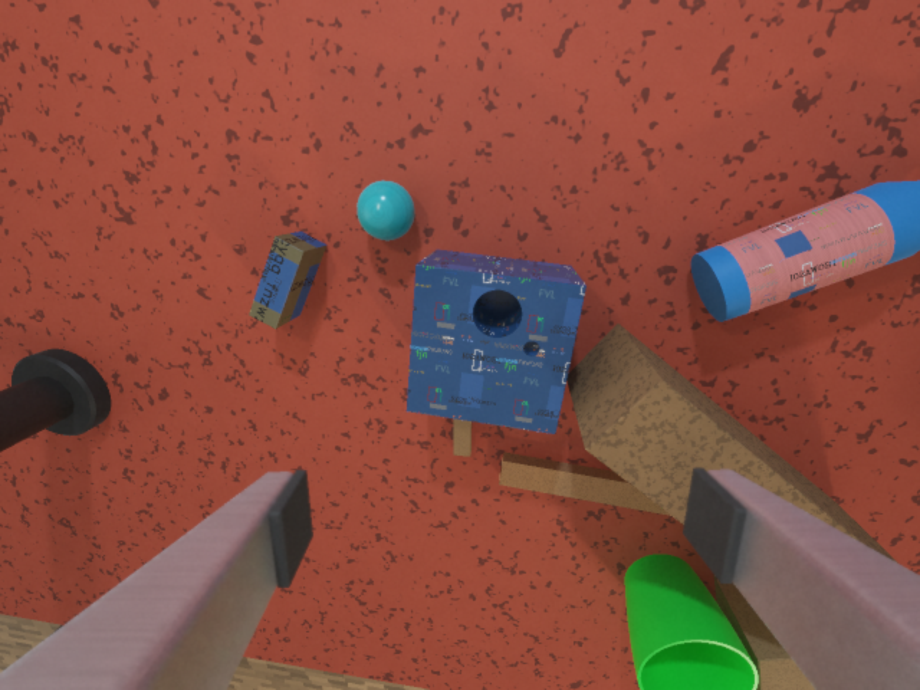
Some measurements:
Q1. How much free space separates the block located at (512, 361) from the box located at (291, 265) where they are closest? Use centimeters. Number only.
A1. 9.2

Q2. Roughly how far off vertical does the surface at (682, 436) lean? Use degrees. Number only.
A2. 90

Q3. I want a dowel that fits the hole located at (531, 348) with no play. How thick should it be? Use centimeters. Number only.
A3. 1.1

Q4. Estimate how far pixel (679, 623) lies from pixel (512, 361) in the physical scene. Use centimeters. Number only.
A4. 26.2

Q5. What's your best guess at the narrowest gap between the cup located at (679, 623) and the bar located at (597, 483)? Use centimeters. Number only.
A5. 5.4

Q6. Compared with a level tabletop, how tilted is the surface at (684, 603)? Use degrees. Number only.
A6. 84

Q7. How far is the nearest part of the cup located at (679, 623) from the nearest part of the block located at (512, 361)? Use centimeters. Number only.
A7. 19.7

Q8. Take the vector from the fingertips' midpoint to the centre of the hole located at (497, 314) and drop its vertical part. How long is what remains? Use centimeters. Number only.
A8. 1.5

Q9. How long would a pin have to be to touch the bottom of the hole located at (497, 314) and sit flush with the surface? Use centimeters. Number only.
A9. 4.4

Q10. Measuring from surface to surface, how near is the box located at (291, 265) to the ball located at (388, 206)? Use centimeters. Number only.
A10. 4.3

